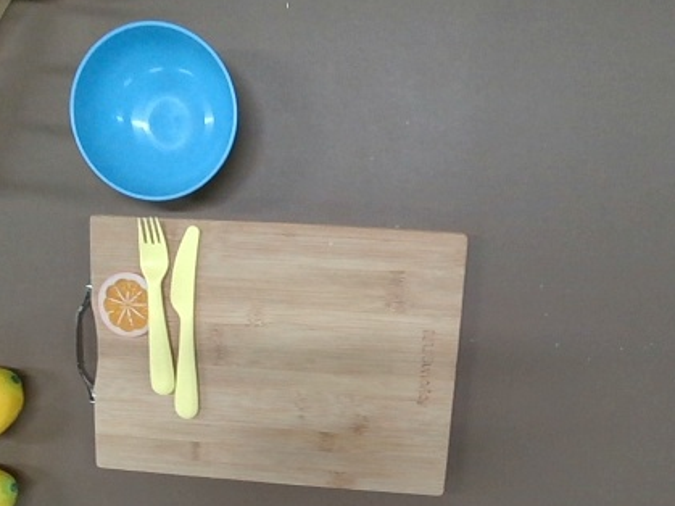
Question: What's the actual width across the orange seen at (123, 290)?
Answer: 45 millimeters.

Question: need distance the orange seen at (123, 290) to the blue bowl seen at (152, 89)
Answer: 173 millimeters.

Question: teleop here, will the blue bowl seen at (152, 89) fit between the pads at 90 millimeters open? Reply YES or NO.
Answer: NO.

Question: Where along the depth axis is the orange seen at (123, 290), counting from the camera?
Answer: 556 millimeters.

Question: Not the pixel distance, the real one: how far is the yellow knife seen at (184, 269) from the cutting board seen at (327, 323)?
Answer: 134 millimeters.

